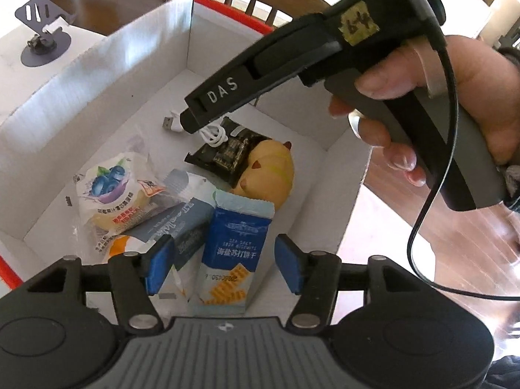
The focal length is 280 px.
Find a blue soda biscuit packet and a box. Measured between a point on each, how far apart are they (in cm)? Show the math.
Blue soda biscuit packet: at (241, 220), depth ≈ 19.2 cm
Box: at (13, 193), depth ≈ 16.6 cm
Offset in the image plane ≈ 17.3 cm
Depth offset = 19.2 − 16.6 = 2.6 cm
Total distance = √(offset in the image plane² + depth offset²) = √(17.3² + 2.6²) = 17.5 cm
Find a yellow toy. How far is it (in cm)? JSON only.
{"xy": [267, 179], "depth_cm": 21.8}
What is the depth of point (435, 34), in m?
0.06
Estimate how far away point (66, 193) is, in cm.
22.6
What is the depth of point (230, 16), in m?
0.23
